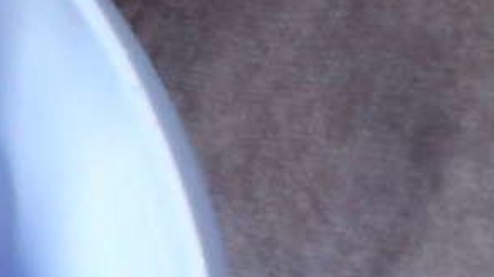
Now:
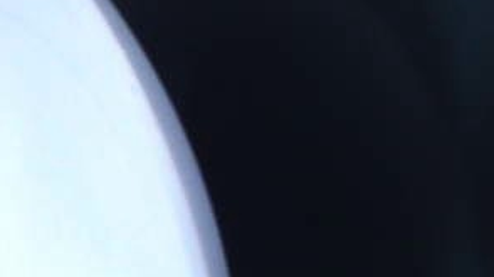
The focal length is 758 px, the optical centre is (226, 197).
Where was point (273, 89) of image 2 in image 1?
out of view
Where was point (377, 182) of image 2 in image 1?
out of view
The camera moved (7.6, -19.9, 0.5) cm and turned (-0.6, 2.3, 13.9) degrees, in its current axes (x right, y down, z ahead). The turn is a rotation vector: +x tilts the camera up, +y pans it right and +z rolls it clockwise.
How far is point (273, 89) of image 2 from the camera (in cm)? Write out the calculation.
Same point in image 1: out of view, so can't triangulate
Depth ≈ 15.3 cm
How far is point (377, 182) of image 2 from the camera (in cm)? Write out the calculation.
Same point in image 1: out of view, so can't triangulate
Depth ≈ 14.3 cm
